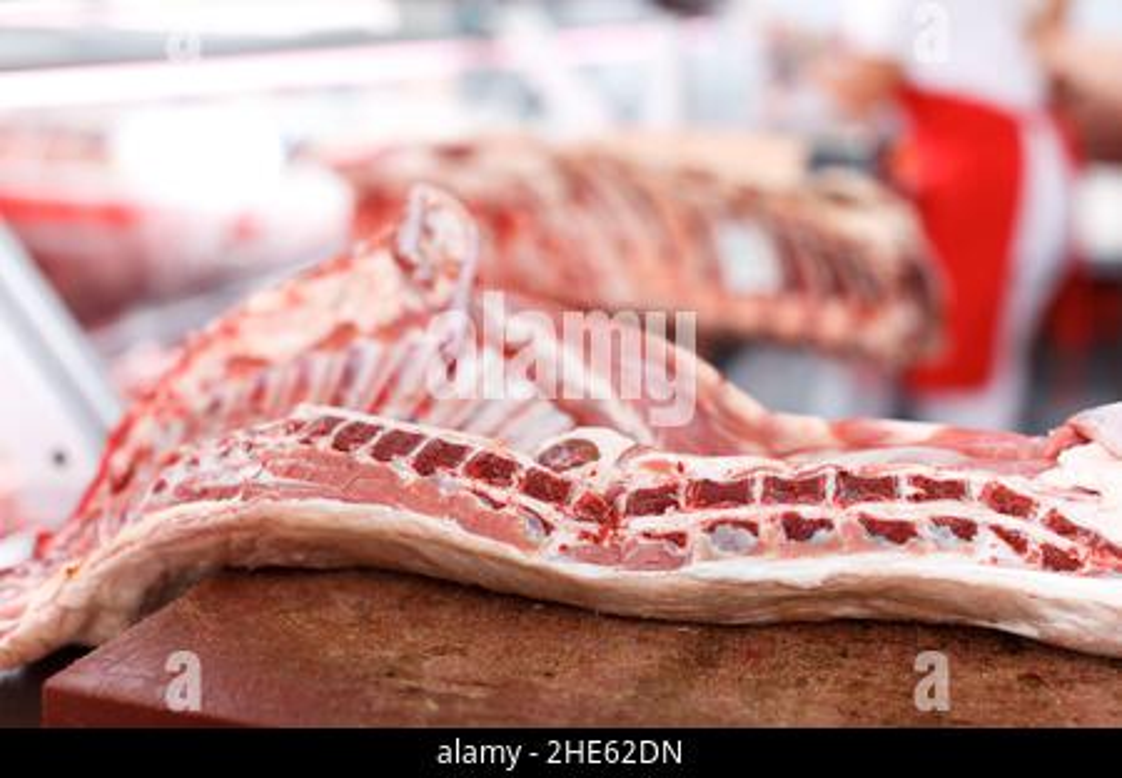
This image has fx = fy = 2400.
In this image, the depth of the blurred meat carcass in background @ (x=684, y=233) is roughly 289.2 centimeters.
